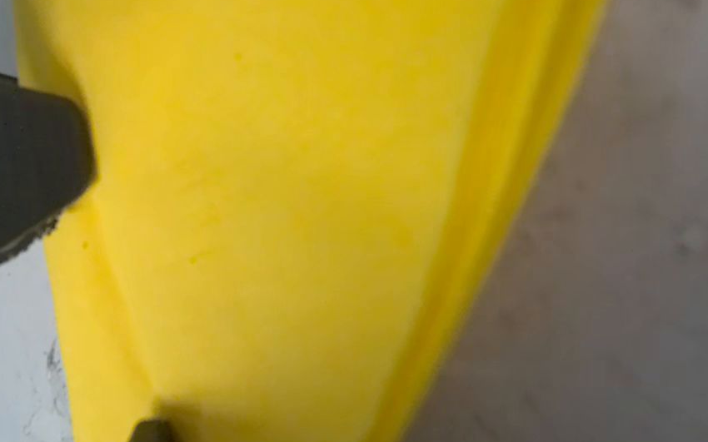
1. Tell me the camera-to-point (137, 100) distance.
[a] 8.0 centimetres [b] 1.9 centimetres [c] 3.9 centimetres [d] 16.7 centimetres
[a] 8.0 centimetres
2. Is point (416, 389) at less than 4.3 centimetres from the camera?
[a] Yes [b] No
[b] No
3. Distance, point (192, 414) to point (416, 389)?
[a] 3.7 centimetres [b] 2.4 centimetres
[a] 3.7 centimetres
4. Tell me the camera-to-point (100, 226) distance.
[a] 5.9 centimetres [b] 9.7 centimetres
[b] 9.7 centimetres
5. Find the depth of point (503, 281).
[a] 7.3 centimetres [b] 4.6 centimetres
[a] 7.3 centimetres
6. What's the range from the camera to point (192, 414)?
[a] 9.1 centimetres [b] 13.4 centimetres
[a] 9.1 centimetres
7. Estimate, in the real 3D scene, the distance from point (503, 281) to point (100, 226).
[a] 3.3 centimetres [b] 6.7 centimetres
[b] 6.7 centimetres
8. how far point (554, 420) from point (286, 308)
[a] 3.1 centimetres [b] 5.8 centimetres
[a] 3.1 centimetres
